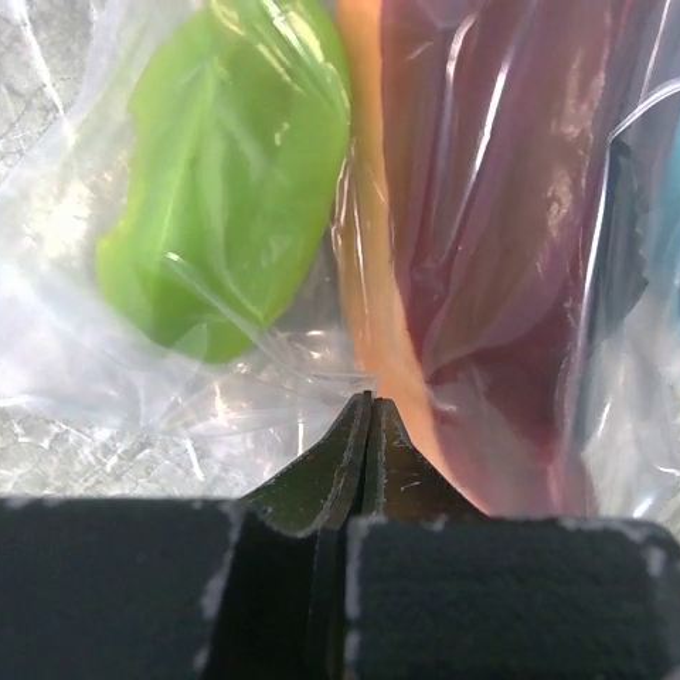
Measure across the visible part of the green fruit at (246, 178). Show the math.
True span: about 5.6 cm
Endpoints: (134, 152), (333, 198)
Span in the image = sqrt((333 - 134)^2 + (198 - 152)^2) = 204 px
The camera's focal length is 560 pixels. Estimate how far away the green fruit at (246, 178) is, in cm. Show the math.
Depth = focal length * true span / span in the image = 560 * 5.6 / 204 = 15.4 cm
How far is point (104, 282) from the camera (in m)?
0.159
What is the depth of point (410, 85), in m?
0.174
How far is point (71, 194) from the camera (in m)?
0.160
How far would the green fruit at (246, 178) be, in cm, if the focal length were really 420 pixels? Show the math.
Depth = focal length * true span / span in the image = 420 * 5.6 / 204 = 11.5 cm
